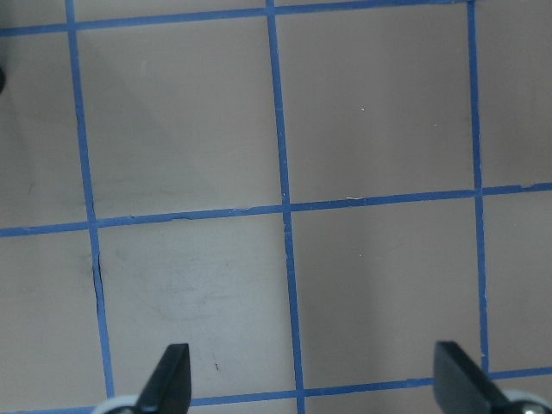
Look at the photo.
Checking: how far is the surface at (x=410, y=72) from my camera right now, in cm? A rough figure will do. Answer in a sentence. Measured from the camera, the surface at (x=410, y=72) is 49 cm away.
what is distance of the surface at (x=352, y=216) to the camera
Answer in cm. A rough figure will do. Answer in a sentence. The distance between the lens and the surface at (x=352, y=216) is 50 cm.
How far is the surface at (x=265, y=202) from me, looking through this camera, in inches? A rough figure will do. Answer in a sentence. Looking through the camera, the surface at (x=265, y=202) is about 20 in away.
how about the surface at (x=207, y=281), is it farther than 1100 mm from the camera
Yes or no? no
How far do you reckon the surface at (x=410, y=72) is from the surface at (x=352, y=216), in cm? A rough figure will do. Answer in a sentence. In the real scene, the surface at (x=410, y=72) and the surface at (x=352, y=216) are separated by 19 cm, point to point.
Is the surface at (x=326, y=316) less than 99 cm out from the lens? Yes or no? yes
